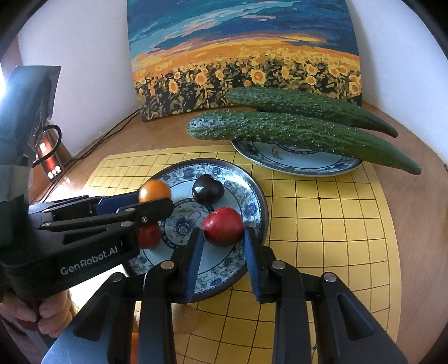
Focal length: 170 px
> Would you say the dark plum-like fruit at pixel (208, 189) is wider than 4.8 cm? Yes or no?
no
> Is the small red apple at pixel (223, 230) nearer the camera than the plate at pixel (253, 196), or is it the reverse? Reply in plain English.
In the comparison between the small red apple at pixel (223, 230) and the plate at pixel (253, 196), the closer to the camera is the small red apple.
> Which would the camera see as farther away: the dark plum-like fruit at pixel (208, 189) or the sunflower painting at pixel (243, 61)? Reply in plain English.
From the camera's viewpoint, the farther of the dark plum-like fruit at pixel (208, 189) and the sunflower painting at pixel (243, 61) is the sunflower painting.
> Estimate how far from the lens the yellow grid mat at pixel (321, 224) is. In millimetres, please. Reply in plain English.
Relative to the camera, the yellow grid mat at pixel (321, 224) sits at a depth of 135 mm.
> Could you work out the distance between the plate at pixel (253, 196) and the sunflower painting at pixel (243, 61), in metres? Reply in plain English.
distance from the plate at pixel (253, 196) to the sunflower painting at pixel (243, 61) is roughly 0.262 m
